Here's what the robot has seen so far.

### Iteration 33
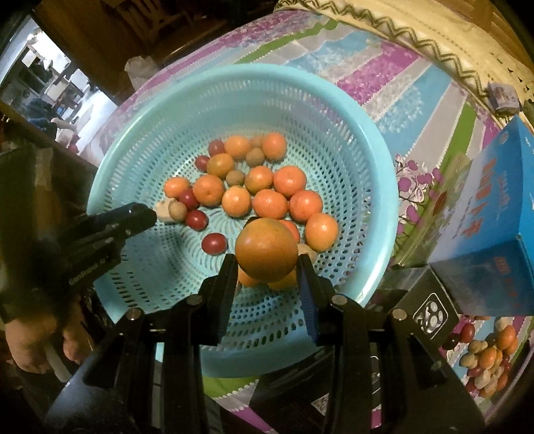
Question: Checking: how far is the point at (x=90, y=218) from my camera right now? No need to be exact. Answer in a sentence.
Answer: Looking through the camera, the point at (x=90, y=218) is about 0.15 metres away.

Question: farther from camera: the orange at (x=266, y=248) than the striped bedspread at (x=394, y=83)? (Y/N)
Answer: N

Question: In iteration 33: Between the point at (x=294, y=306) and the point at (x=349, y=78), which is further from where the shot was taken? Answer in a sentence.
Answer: Comparing how far the point at (x=349, y=78) and the point at (x=294, y=306) are from the camera, the farther is the point at (x=349, y=78).


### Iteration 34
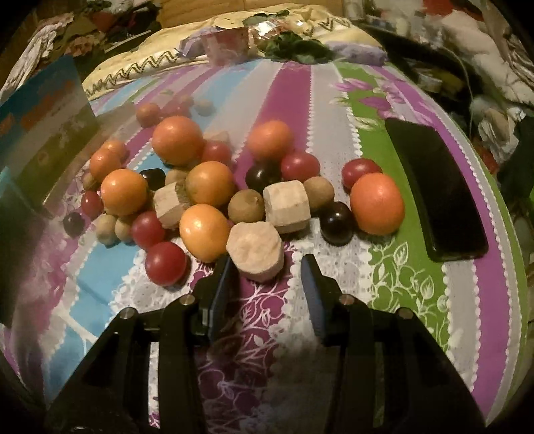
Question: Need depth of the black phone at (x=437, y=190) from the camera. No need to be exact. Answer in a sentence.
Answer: The camera is separated from the black phone at (x=437, y=190) by 0.13 metres.

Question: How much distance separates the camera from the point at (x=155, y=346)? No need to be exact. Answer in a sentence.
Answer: The scene depth at the point at (x=155, y=346) is 0.10 metres.

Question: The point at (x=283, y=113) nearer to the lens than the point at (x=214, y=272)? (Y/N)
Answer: N


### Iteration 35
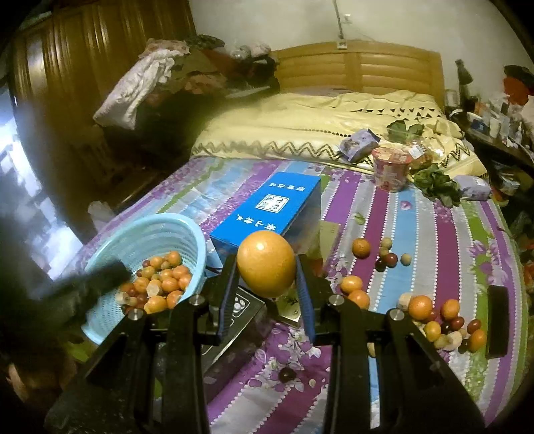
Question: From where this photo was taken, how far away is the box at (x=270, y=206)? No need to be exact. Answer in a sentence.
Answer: The box at (x=270, y=206) sits 0.27 metres from the camera.

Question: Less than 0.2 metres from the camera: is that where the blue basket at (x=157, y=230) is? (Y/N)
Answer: N

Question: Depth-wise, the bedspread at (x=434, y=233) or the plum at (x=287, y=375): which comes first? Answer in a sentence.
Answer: Looking at the bedspread at (x=434, y=233) and the plum at (x=287, y=375), what sits nearer the lens is the plum.

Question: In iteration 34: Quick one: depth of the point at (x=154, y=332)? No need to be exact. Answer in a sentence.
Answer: Relative to the camera, the point at (x=154, y=332) sits at a depth of 0.06 metres.

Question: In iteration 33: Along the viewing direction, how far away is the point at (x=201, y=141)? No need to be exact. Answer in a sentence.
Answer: The camera sees the point at (x=201, y=141) at a depth of 0.31 metres.

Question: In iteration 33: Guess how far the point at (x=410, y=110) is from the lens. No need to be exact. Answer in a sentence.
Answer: The z-distance from the camera to the point at (x=410, y=110) is 0.28 metres.

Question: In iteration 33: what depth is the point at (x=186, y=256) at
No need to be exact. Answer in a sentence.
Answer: The camera's distance to the point at (x=186, y=256) comes out to 0.27 metres.

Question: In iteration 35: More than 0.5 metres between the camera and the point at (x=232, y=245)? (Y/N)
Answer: N

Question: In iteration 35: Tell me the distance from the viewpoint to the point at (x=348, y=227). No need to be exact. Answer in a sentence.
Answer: The camera sees the point at (x=348, y=227) at a depth of 0.46 metres.

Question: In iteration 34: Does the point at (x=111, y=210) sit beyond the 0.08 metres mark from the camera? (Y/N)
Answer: Y

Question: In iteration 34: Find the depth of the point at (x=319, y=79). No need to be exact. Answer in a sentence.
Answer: The point at (x=319, y=79) sits 0.27 metres from the camera.

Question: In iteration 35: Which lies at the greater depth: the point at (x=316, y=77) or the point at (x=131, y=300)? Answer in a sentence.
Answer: Between the point at (x=316, y=77) and the point at (x=131, y=300), the one lying at greater depth is the point at (x=316, y=77).

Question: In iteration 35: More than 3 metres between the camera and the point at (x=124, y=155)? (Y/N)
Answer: N

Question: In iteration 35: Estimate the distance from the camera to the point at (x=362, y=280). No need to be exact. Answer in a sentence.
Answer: The point at (x=362, y=280) sits 0.35 metres from the camera.

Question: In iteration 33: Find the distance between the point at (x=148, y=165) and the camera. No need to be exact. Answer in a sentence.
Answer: The range from the camera to the point at (x=148, y=165) is 0.28 metres.

